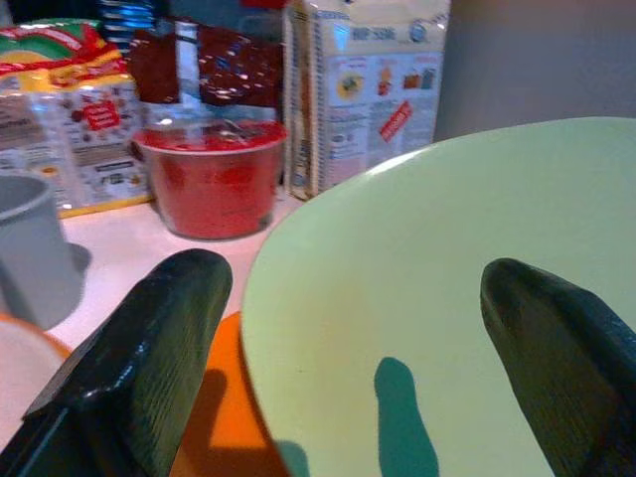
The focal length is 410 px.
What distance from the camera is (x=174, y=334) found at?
2.76 inches

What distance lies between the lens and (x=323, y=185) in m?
0.399

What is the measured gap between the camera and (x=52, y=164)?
0.354 meters

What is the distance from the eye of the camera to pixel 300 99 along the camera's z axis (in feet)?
1.281

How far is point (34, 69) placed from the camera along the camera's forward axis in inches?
13.78

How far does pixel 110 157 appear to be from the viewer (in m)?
0.375

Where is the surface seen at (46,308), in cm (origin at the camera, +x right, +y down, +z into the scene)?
(-16.3, 4.2, 23.8)

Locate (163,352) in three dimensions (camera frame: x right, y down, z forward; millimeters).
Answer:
(-26, 19, 66)

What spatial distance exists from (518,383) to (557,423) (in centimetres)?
1.5

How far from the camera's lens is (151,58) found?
0.383 metres

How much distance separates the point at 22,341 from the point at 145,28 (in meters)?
0.414

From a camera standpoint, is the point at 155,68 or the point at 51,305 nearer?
the point at 51,305

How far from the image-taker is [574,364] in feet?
0.223

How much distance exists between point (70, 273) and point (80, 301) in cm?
2.6

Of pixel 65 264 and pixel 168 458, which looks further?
pixel 65 264

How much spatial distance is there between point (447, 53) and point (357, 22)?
0.434ft

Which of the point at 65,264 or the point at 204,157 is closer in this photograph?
the point at 65,264
